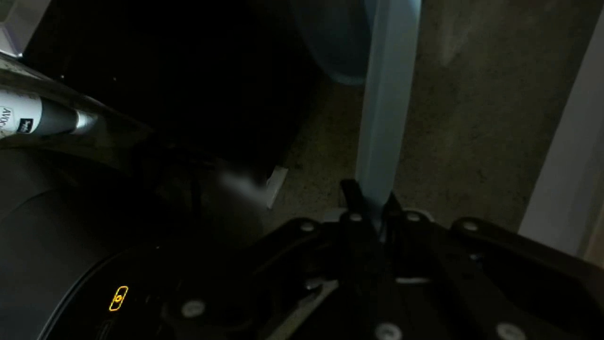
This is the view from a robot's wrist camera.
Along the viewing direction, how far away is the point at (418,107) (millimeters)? About 488 mm from the camera.
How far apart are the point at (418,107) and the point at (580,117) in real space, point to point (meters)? That's roughly 0.182 m.
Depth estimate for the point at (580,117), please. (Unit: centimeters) Roughly 39.3 cm from the viewpoint.
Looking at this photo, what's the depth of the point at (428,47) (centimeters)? Roughly 49.7 cm.
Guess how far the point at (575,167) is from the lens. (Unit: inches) Approximately 15.0 in.
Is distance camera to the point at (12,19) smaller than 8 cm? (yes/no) no
